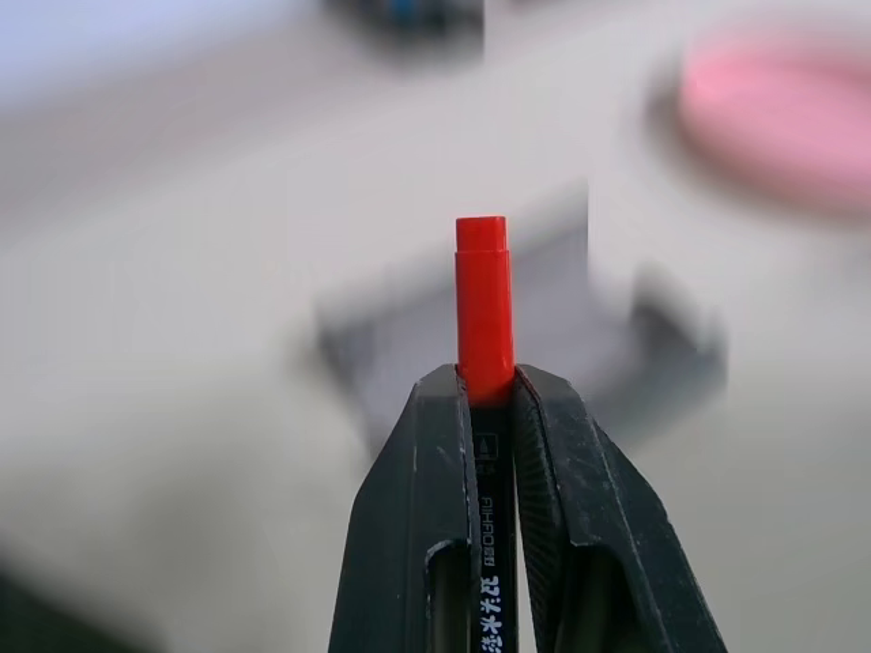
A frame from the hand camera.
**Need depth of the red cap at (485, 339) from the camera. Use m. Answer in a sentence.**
The red cap at (485, 339) sits 0.095m from the camera.

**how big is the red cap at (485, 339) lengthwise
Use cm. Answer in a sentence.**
The maximum extent of the red cap at (485, 339) is roughly 3.4cm.

